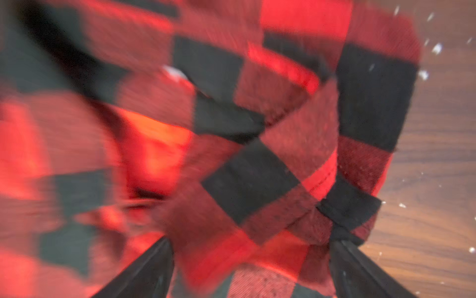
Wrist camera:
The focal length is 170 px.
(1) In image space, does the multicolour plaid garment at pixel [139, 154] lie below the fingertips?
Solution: no
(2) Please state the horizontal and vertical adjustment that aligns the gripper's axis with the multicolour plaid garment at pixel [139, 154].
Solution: 0.060 meters to the left; 0.040 meters up
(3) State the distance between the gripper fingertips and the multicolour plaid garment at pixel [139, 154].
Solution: 0.076 meters
